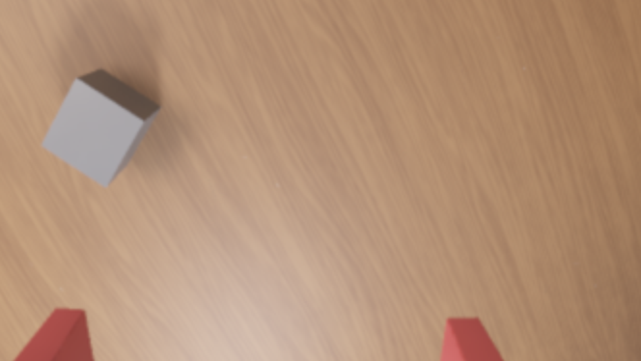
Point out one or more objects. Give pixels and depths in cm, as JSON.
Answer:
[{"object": "block", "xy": [101, 126], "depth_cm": 34.1}]

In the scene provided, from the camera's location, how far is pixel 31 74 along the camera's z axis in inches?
14.86

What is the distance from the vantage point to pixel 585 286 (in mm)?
445

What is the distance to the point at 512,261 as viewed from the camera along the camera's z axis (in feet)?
1.425

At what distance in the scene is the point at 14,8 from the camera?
36.3 centimetres

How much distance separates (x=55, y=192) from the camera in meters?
0.403

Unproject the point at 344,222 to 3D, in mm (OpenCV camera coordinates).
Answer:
(17, 30, 419)

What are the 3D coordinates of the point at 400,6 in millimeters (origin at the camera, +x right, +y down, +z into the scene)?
(52, -113, 376)

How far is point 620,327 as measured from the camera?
1.507ft

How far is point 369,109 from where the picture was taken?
396 mm

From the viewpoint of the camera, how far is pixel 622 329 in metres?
0.460
